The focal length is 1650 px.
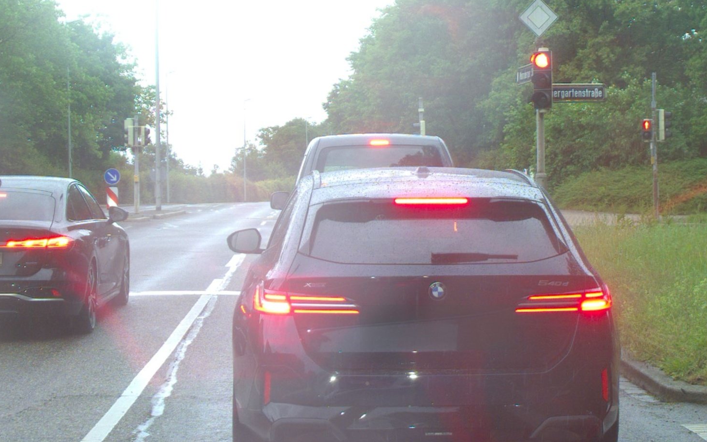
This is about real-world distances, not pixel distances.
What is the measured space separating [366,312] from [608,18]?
5863 cm

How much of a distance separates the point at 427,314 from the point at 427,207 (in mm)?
489

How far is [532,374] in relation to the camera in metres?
7.35

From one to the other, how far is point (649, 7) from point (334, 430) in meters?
54.2

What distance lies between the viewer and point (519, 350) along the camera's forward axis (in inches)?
287

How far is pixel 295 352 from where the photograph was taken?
24.2 ft

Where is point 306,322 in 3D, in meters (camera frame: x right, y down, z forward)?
(-0.21, 0.45, 7.31)

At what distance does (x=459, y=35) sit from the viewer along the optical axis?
69278 mm

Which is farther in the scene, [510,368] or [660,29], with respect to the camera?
[660,29]

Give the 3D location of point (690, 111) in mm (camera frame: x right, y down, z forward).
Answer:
(10930, -3535, 53459)

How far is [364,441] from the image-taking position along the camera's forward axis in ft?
24.0

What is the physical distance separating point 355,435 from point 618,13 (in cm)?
5847

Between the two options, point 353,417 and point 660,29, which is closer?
point 353,417

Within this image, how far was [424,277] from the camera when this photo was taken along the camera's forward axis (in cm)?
730

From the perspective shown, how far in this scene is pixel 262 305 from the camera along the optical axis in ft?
24.3

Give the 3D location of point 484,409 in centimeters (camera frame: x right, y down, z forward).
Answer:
(58, 82, 731)

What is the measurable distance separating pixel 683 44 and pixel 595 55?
323 centimetres

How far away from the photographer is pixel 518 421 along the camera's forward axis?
23.8 ft

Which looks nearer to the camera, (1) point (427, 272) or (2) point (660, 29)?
(1) point (427, 272)

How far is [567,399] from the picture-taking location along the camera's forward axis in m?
7.32

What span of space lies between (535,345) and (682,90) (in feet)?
159
